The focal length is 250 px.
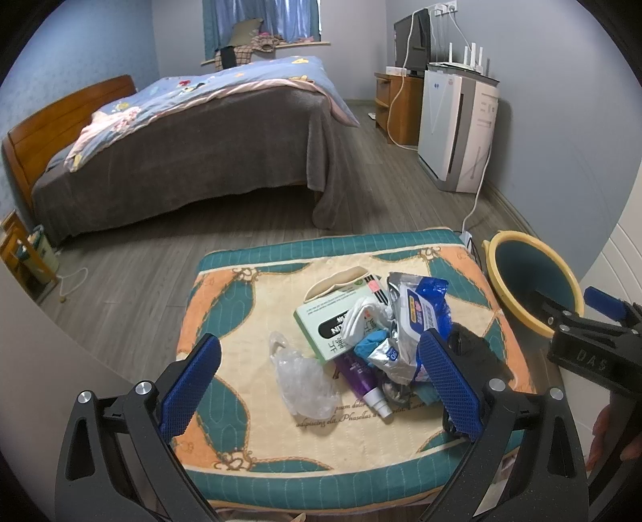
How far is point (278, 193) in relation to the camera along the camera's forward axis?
1054 mm

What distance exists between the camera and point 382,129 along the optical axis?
1598 mm

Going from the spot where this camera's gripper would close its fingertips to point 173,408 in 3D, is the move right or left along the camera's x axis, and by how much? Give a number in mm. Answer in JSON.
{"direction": "left", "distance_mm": 49}

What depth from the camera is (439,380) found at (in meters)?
0.083

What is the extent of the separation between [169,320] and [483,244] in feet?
2.707

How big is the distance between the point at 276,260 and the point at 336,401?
256 millimetres

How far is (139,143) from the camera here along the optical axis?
667 millimetres

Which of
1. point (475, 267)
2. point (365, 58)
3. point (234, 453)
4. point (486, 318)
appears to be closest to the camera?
point (234, 453)

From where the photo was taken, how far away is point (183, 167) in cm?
74.7

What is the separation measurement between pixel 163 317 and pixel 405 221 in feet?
2.952

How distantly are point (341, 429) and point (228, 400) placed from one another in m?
0.145

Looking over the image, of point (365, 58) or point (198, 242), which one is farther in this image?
point (365, 58)

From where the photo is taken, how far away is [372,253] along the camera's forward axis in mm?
425

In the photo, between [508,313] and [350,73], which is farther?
[350,73]

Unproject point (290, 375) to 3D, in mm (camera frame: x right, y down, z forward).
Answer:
(-34, 120, 249)

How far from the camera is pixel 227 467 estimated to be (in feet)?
0.659

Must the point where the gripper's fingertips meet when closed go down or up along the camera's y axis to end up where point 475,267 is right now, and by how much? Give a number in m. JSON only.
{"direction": "up", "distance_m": 0.030}

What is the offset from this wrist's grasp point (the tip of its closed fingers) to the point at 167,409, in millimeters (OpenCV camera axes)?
(-49, 12, -72)

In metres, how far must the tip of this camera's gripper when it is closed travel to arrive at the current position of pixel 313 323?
0.149

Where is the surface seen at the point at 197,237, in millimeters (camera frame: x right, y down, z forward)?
(-487, -110, 877)

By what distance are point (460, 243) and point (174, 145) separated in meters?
0.929

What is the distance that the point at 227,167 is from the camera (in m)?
0.754

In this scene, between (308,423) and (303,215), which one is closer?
(308,423)

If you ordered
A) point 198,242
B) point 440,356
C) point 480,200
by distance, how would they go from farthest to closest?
point 480,200 > point 198,242 > point 440,356

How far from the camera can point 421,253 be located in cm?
42.0

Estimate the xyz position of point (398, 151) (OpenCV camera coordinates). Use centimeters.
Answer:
(48.7, -71.9, 139.9)

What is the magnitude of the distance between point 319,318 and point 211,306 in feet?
0.639
